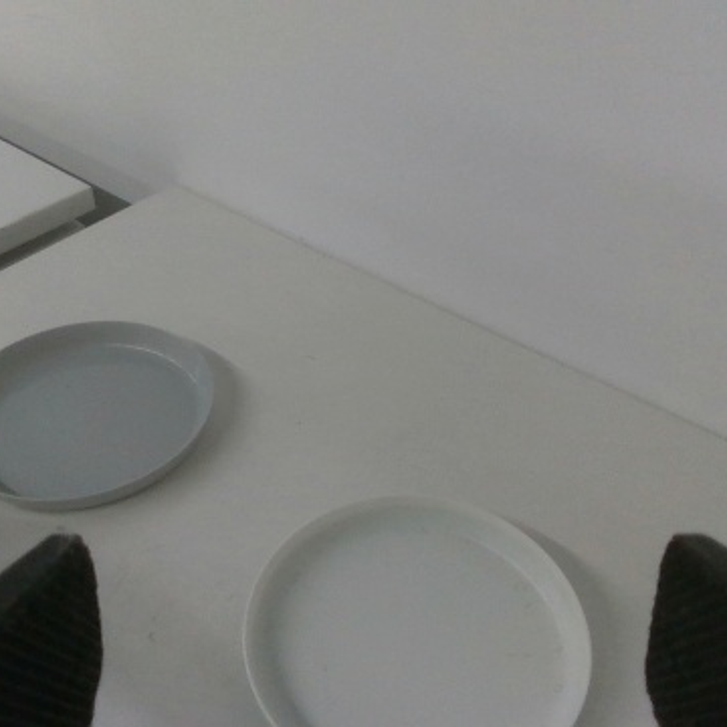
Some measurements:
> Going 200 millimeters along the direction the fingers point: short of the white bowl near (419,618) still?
Yes.
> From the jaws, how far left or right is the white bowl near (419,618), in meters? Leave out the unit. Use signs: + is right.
0.045
